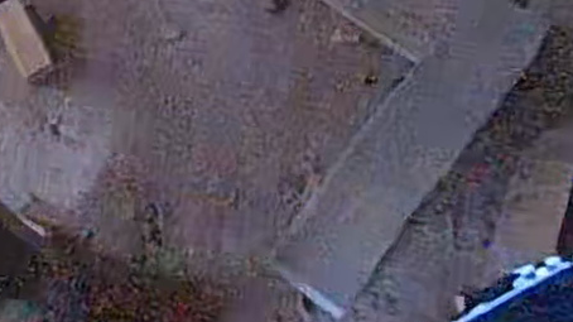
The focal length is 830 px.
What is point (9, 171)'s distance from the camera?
1172 millimetres

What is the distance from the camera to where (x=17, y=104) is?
3.940ft

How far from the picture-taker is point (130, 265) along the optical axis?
1024 millimetres

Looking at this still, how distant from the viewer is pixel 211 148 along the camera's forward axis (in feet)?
4.19

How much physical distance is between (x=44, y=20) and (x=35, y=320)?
533mm

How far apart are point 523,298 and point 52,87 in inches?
32.60

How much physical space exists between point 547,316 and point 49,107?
844 millimetres

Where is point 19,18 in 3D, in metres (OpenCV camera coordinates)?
(-0.399, -0.213, 1.197)

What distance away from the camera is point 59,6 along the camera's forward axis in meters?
1.25

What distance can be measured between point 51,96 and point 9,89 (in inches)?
2.54

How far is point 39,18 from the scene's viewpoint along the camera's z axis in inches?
47.84

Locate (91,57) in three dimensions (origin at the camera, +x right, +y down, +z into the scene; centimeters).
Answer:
(-29.7, -15.7, 122.9)

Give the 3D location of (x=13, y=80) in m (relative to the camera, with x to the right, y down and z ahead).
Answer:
(-0.407, -0.120, 1.195)

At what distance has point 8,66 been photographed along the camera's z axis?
1.19 metres

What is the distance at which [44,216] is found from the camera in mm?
1147

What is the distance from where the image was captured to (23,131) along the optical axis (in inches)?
46.41
